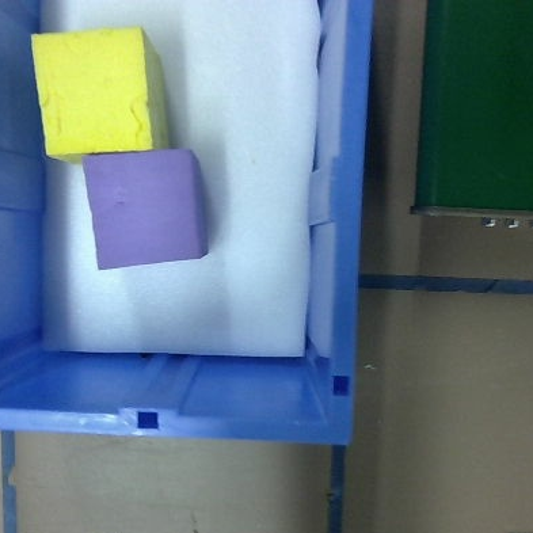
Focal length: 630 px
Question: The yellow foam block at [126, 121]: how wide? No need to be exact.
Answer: 0.06 m

